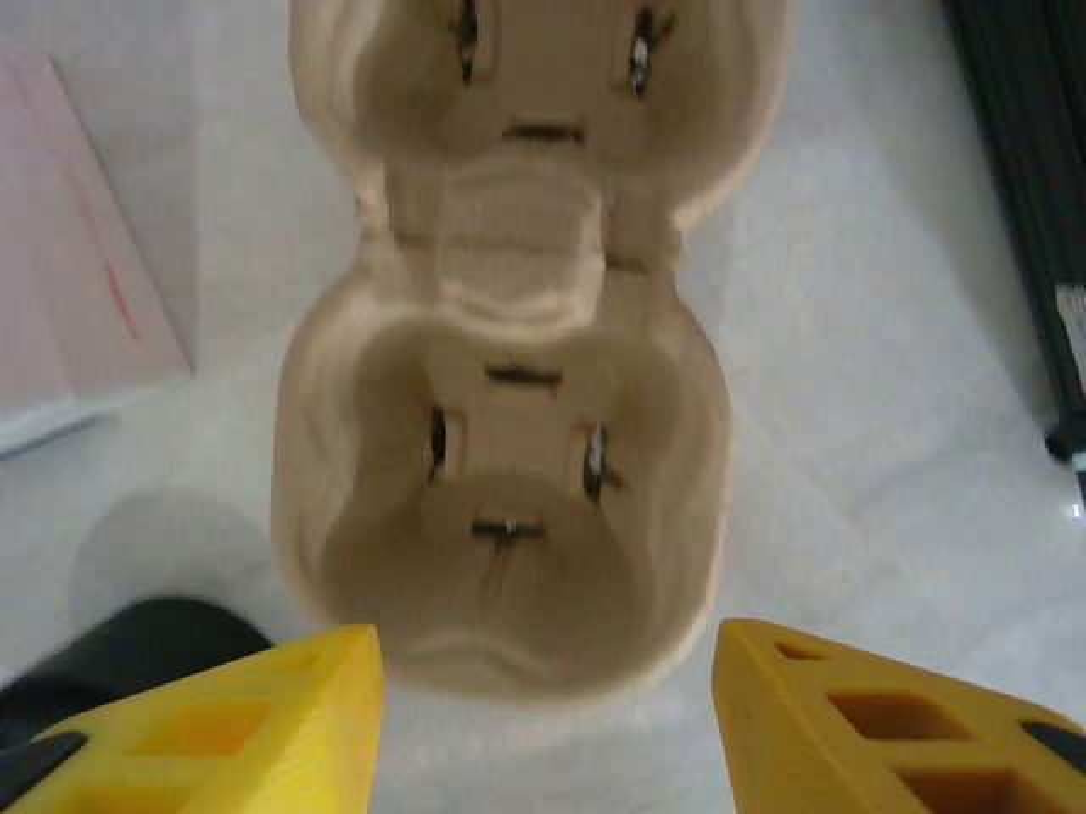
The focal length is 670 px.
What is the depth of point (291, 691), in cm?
7.2
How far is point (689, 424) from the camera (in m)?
0.15
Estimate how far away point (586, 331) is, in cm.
15.1
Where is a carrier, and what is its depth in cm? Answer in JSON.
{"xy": [509, 424], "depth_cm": 19.1}
